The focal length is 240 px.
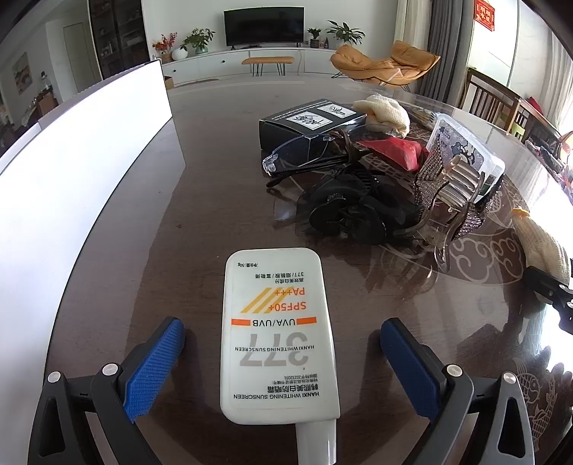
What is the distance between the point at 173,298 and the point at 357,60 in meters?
2.23

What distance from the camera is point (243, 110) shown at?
0.30 metres

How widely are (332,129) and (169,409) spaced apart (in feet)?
0.75

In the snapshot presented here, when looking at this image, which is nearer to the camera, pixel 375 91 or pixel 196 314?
pixel 196 314

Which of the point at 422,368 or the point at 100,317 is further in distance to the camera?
the point at 100,317

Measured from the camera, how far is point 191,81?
2.23 m

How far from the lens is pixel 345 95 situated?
0.37 metres

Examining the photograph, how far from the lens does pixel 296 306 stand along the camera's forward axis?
102 mm

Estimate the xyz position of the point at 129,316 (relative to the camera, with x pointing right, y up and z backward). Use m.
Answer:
(-0.095, -0.048, -0.112)

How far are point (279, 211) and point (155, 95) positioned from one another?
0.845 feet

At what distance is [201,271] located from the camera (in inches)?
5.26

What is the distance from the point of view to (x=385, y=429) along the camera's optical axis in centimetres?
7.6

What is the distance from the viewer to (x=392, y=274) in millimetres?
134

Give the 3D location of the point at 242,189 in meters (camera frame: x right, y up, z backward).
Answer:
(-0.035, 0.034, -0.182)

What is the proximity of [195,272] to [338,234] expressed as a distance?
0.09 metres

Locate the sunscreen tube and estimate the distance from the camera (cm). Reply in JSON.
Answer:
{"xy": [278, 331], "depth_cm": 9.5}

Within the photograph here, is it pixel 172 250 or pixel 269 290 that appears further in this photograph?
pixel 172 250

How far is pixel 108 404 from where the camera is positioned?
0.04m
